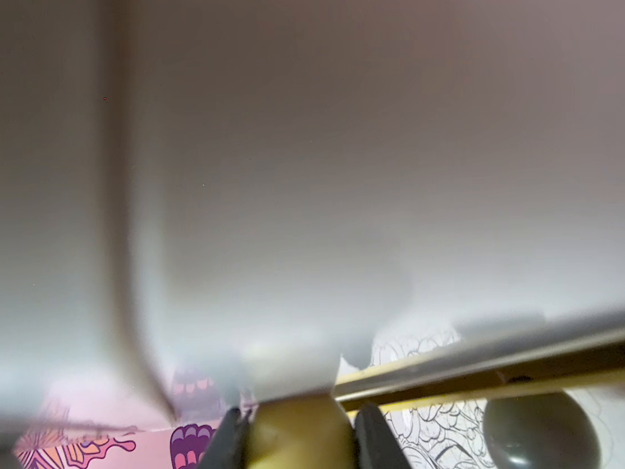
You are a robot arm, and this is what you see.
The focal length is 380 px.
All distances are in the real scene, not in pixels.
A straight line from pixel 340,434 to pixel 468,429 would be 13.4 cm long.
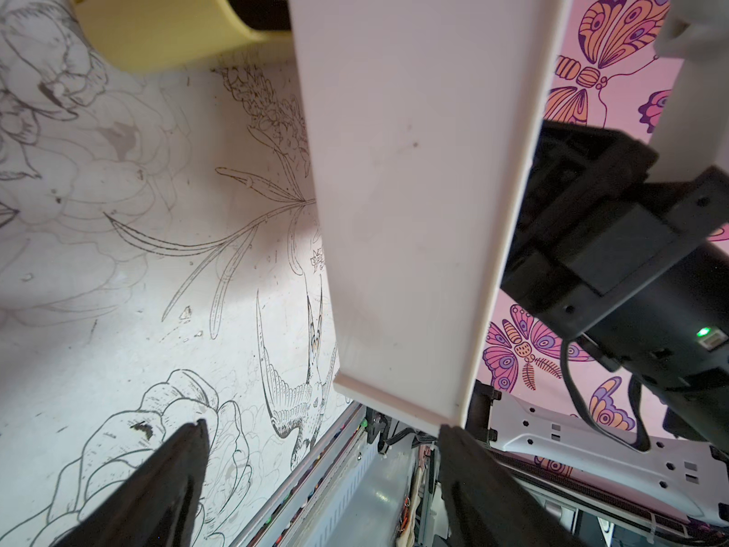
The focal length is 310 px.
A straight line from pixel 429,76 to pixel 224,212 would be 12.0 cm long.
